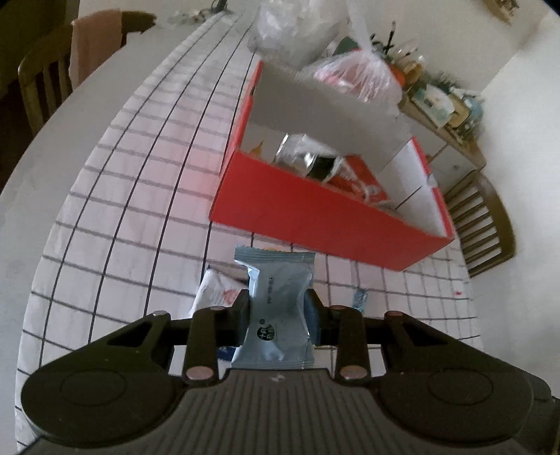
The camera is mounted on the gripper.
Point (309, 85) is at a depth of 0.33 m.
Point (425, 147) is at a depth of 0.85 m.
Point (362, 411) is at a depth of 0.04 m.
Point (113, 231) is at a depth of 0.22 m.
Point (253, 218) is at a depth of 0.26 m.
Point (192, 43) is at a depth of 0.45 m.
